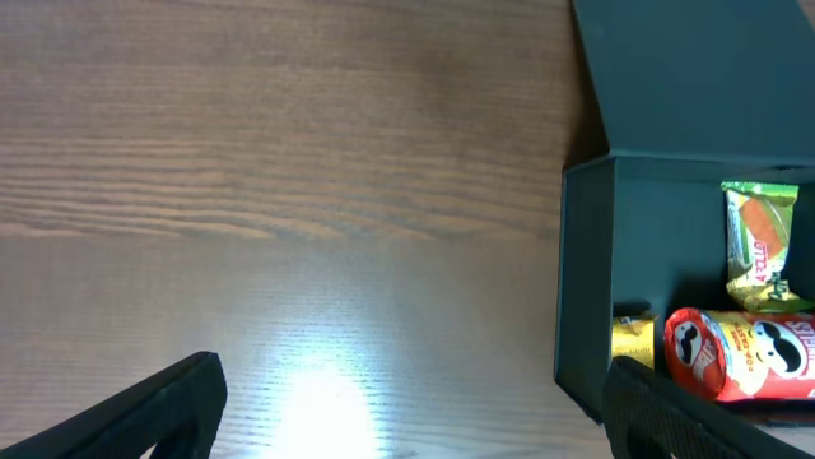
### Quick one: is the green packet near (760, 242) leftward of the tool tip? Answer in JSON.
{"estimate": false}

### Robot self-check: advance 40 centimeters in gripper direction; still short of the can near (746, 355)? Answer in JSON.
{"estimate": false}

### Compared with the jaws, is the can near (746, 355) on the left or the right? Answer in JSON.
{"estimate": "right"}

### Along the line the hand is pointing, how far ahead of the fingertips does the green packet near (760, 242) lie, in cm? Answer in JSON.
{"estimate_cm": 22.3}

